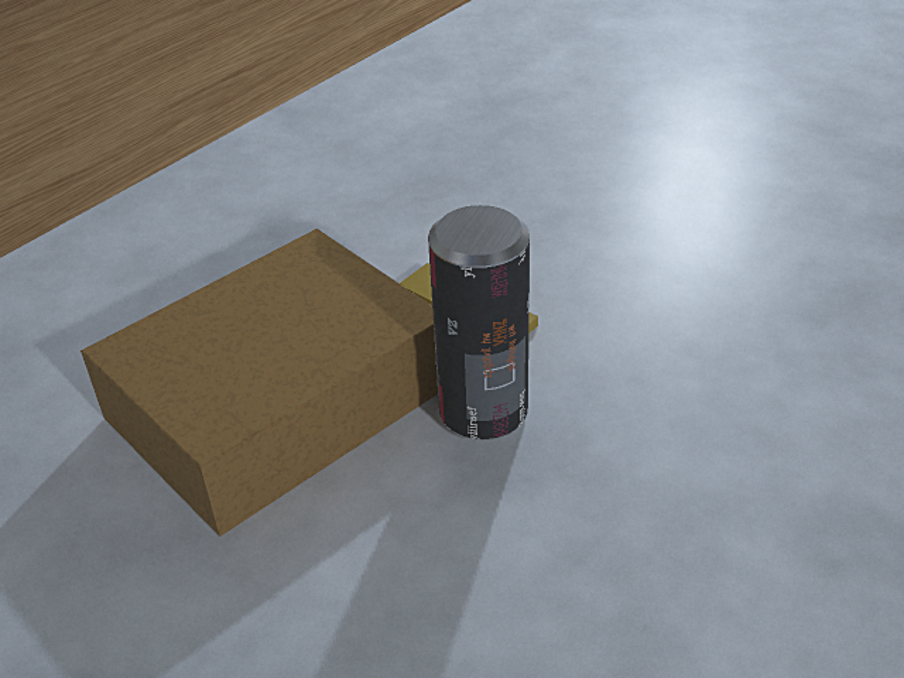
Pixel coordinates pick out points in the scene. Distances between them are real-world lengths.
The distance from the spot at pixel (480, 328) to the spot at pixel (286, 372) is 0.114 meters.
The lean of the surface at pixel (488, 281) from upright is 0 degrees.
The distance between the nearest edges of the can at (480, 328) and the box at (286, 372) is 0.004 meters.
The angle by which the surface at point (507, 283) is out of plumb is 0 degrees.
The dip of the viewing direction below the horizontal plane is 41 degrees.
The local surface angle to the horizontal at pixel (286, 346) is 0 degrees.
